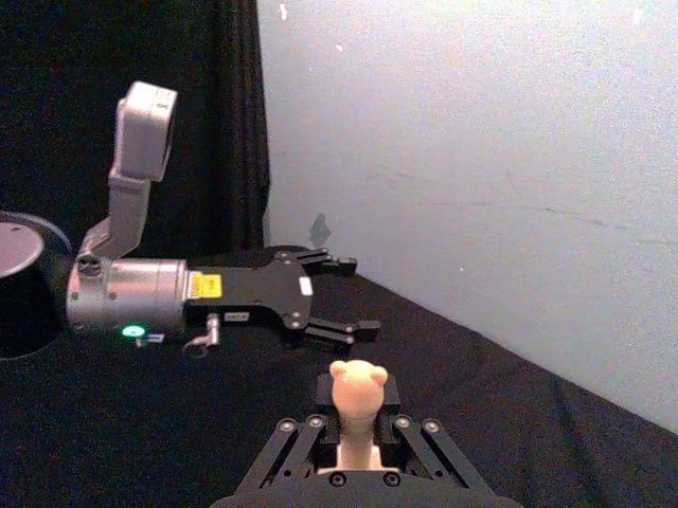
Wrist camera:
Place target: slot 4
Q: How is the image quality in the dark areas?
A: Grainy and dim
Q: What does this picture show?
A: A gripper holds a pale object with a bear-shaped top, while a silver and black robot arm with an open gripper reaches in from the left over a black cloth, near a pale wall.
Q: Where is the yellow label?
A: On the robot arm at left
Q: the depth at the spot at 394,109 in cm?
A: About 60.7 centimeters.
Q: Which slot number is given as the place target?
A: The place target is slot 4.
